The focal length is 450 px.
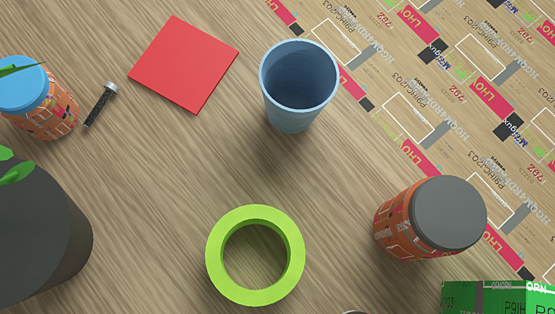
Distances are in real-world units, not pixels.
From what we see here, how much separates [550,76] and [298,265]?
154.0 centimetres

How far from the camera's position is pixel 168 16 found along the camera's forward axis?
607 mm

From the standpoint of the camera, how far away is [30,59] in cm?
47.4

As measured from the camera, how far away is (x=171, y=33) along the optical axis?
23.37 inches

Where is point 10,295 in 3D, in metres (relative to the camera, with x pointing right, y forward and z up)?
(-0.230, 0.386, -0.119)

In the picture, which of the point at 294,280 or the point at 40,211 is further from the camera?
the point at 294,280

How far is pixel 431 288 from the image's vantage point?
0.53m

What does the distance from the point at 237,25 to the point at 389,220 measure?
0.33 m

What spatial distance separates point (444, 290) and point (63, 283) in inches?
17.16

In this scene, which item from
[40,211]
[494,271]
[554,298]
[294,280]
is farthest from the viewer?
[494,271]

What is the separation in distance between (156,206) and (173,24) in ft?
0.80

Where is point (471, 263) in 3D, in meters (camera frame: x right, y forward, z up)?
(0.233, 0.540, -0.128)

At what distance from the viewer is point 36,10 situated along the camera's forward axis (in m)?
0.60

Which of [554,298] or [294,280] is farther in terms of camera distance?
[294,280]

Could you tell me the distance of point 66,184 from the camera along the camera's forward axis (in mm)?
538

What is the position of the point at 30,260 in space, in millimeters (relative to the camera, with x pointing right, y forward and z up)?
(-217, 394, -91)

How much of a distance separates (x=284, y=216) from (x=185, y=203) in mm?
127

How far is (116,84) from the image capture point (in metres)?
0.58

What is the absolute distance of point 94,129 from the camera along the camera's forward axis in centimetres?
55.9

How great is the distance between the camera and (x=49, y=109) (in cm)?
48.9

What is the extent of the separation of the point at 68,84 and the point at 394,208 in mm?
429

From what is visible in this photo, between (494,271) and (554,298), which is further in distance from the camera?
(494,271)

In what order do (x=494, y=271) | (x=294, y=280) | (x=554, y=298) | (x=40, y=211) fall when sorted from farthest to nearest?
(x=494, y=271) > (x=294, y=280) > (x=40, y=211) > (x=554, y=298)
